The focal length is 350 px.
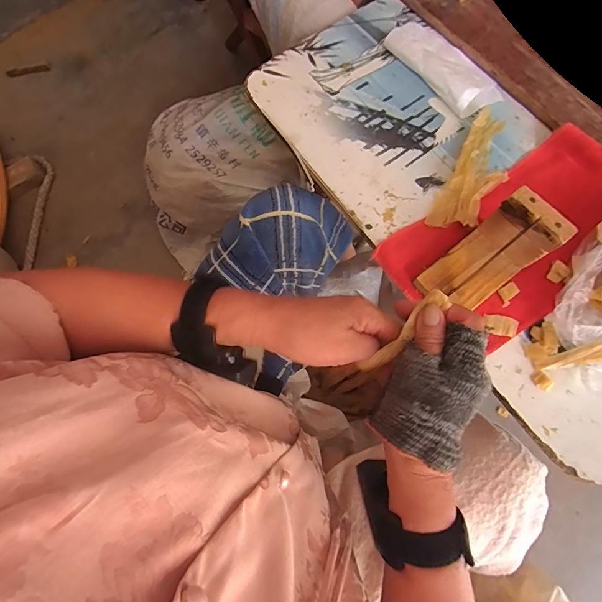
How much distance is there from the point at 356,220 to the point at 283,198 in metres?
0.098

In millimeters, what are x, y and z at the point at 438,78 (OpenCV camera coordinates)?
(166, -270, 423)

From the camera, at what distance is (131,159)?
3.365 ft

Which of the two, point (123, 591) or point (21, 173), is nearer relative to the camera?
point (123, 591)

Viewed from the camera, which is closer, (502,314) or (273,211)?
(502,314)

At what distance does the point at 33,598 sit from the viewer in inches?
4.64

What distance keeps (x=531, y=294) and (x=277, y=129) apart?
0.342 m

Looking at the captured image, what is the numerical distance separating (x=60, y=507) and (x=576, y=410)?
0.405 meters

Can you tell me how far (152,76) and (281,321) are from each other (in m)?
1.136

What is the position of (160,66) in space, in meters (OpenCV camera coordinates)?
(-0.427, -0.710, 1.057)

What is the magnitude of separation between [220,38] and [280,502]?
4.311 feet

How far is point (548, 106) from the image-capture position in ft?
1.338

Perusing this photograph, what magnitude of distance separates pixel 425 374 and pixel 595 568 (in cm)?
86.6

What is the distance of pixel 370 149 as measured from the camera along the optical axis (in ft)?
1.378

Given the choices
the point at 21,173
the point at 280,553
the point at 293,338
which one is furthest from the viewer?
the point at 21,173

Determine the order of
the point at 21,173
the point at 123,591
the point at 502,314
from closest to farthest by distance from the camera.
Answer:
the point at 123,591
the point at 502,314
the point at 21,173

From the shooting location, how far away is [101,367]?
0.201 metres

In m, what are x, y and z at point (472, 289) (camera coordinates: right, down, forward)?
(0.171, -0.011, 0.346)

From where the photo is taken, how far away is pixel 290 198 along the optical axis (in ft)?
1.411

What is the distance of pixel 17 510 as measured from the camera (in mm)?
128

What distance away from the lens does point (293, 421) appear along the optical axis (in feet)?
1.066

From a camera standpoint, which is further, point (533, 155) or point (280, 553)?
point (533, 155)

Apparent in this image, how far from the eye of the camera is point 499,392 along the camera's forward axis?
1.113 ft
